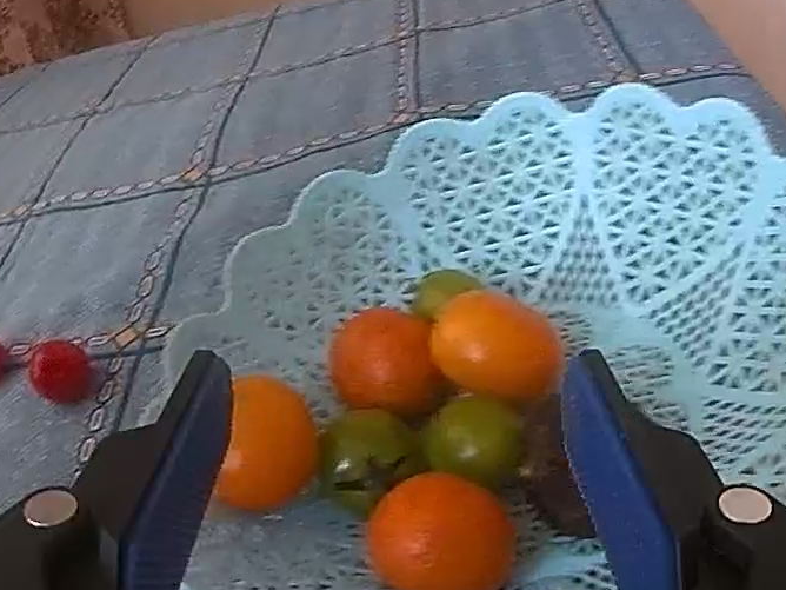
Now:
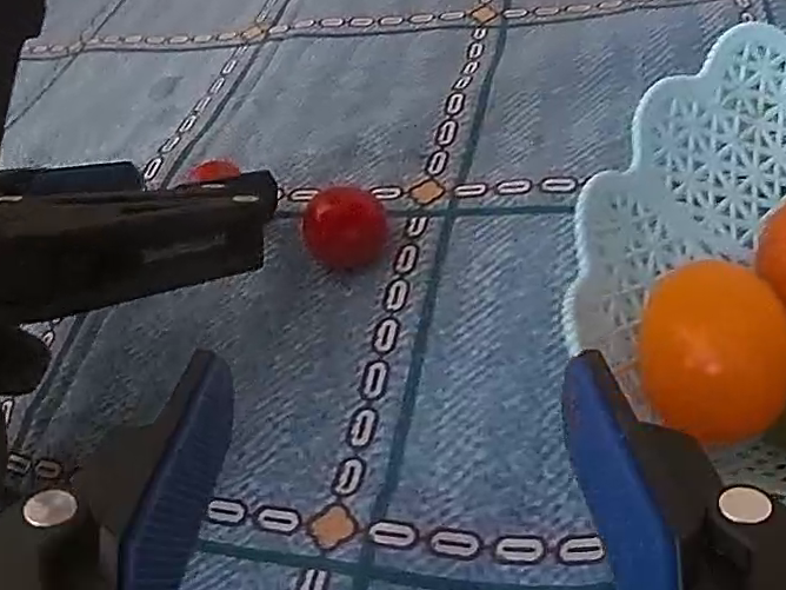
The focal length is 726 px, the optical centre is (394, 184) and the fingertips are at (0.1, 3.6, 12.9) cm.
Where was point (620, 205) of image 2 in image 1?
[210, 339]
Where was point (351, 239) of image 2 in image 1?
[61, 380]
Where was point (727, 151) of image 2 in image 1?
[320, 280]
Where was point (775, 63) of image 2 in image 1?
[360, 200]
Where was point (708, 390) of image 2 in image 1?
[226, 479]
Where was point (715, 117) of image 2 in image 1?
[306, 254]
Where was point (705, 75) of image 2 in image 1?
[292, 223]
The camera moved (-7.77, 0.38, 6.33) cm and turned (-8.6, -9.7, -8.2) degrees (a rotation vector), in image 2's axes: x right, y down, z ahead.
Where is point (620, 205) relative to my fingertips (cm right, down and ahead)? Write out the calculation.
Same point in image 1: (210, 339)
Lens distortion: small
Corrected for the turn = (210, 339) rotated by (8.6, 9.7, 8.2) degrees = (327, 207)
Parallax in x = 327 - 620 = -293 px
Pixels from centre = 327 - 394 = -67 px
Depth = (focal length × move right - pixels from centre × move ahead) / parallax = (726 × (-7.77) - (-67) × 6.33) / (-293) = (-5641.02 - (-424.11)) / (-293) = -5216.91 / (-293) = 17.8 cm
Right of the camera ≈ 5.7 cm
Down from the camera ≈ 0.5 cm
From the fingertips = (right, down, depth) - fingertips = (5.7, 0.5, 17.8) - (0.1, 3.6, 12.9) = (5.6, -3.1, 4.9) cm
Between the fingers? no
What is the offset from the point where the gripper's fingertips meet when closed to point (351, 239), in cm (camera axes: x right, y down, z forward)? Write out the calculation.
Same point in image 1: (61, 380)
Lens distortion: too large to triangulate
Estimated depth ≈ 21.7 cm
Right of the camera = (x - centre x) × depth / focal length = (351 - 394) × 21.7 / 726 = -1.3 cm
Down from the camera = (y - centre y) × depth / focal length = (239 - 184) × 21.7 / 726 = 1.6 cm
From the fingertips = (right, down, depth) - fingertips = (-1.3, 1.6, 21.7) - (0.1, 3.6, 12.9) = (-1.4, -2.0, 8.8) cm
Between the fingers? no
